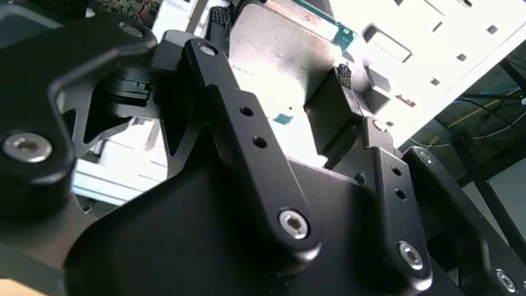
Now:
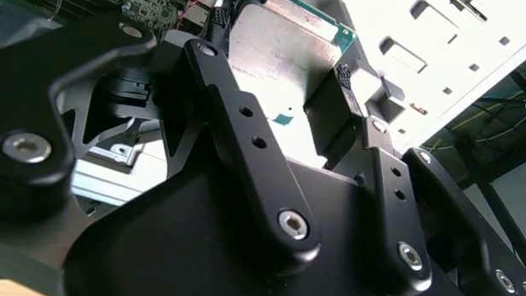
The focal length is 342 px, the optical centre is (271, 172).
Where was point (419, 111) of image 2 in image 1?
[406, 102]
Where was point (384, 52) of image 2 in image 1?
[367, 40]
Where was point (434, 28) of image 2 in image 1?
[419, 15]
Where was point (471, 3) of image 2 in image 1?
out of view
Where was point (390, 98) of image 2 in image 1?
[374, 88]
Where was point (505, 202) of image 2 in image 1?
[503, 199]
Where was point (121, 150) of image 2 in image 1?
hidden
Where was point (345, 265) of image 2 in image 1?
on the gripper
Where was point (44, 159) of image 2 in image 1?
on the gripper
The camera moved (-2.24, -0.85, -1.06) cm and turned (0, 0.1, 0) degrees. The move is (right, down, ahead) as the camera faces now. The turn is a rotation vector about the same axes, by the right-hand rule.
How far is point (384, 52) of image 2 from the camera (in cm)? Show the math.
Same point in image 1: (367, 40)
Lens distortion: small
Without the rotation = (367, 40) rotated by (0, -0.1, 0) degrees = (366, 40)
Disparity in x = 366 − 384 = -18 px
Pixels from centre = 366 − 271 = 95 px
Depth = (focal length × move right − pixels from centre × move ahead) / disparity = (342 × (-2.24) − 95 × (-1.06)) / (-18) = (-766.08 − (-100.7)) / (-18) = -665.38 / (-18) = 37.0 cm
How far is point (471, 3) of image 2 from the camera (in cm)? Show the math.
Same point in image 1: out of view, so can't triangulate
Estimated depth ≈ 32.3 cm
